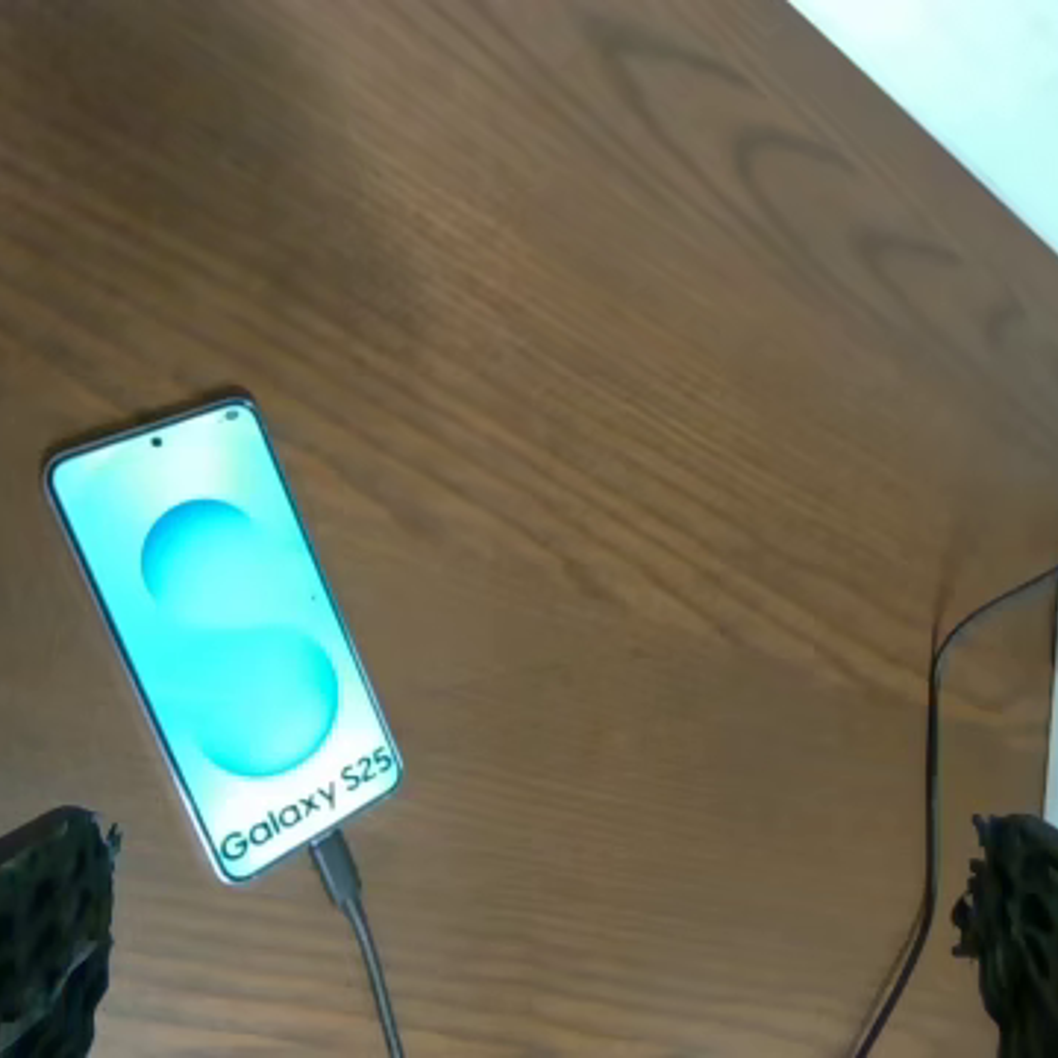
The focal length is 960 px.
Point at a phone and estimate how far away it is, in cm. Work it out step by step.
Location: (168, 495)
Edge pixels: (143, 428), (312, 838)
Apparent size = √((312 − 143)² + (838 − 428)²) = 443 px
True size ≈ 14.3 cm
Depth = focal length × true size ÷ apparent size = 960 × 14.3 ÷ 443 = 31.0 cm
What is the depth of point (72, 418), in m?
0.29
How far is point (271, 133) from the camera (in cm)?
33.5
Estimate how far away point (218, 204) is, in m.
0.32
